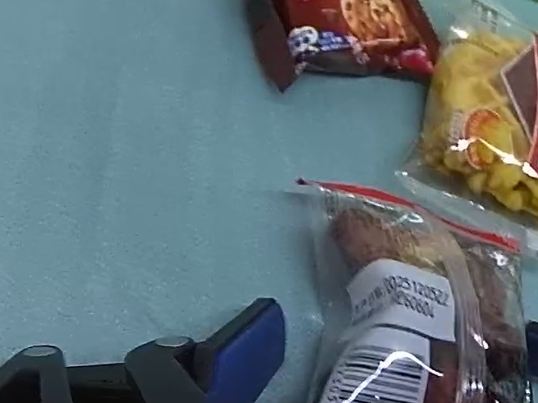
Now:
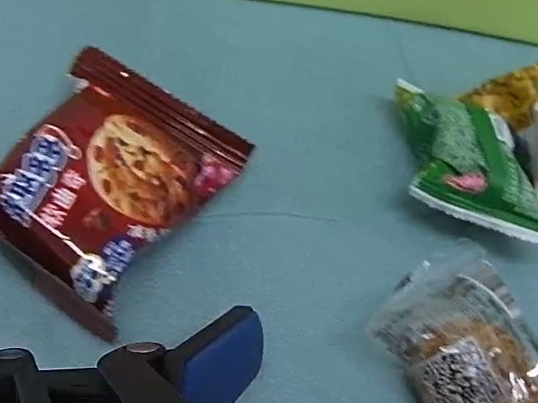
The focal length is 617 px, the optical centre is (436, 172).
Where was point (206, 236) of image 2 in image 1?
hidden
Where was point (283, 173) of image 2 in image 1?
hidden
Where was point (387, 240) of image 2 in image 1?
out of view
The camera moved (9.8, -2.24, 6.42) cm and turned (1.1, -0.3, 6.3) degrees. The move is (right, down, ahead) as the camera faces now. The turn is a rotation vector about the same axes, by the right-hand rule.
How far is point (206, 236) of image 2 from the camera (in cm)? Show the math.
In image 1: hidden, so can't triangulate
Estimated depth ~ 18.5 cm
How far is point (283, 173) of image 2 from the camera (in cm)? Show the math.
In image 1: hidden, so can't triangulate
Estimated depth ~ 21.5 cm
